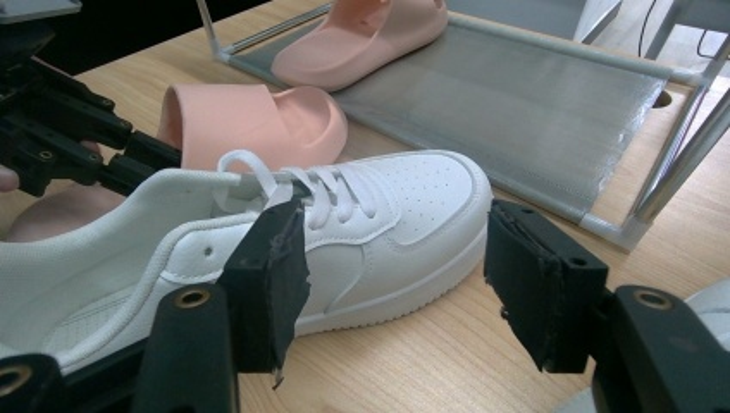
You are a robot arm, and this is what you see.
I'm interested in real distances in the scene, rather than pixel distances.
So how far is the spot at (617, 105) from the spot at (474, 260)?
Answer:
Approximately 25.5 cm
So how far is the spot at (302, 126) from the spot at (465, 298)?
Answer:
Approximately 19.0 cm
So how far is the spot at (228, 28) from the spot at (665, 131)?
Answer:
Approximately 54.8 cm
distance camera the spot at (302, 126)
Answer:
Approximately 31.7 cm
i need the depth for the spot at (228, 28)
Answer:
Approximately 54.2 cm
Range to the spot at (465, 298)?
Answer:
Approximately 23.2 cm
